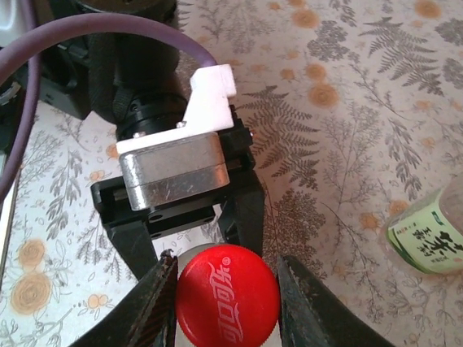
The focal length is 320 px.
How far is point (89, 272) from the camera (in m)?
0.326
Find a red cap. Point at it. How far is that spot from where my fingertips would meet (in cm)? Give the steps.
Where the fingertips would meet: at (227, 273), depth ~ 9.6 cm
Red cap: at (228, 290), depth ~ 8.6 cm
Ahead = object depth - fingertip depth = 8.6 - 9.6 = -1.0 cm
Right of the fingertips ~ 0.0 cm
Down from the fingertips ~ 0.2 cm
Total distance = sqrt(ahead**2 + right**2 + down**2) = sqrt((-1.0)**2 + 0.0**2 + 0.2**2) = 1.0 cm
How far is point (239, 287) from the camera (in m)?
0.087
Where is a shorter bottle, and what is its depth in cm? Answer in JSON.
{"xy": [434, 236], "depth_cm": 24.9}
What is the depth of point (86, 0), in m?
0.152
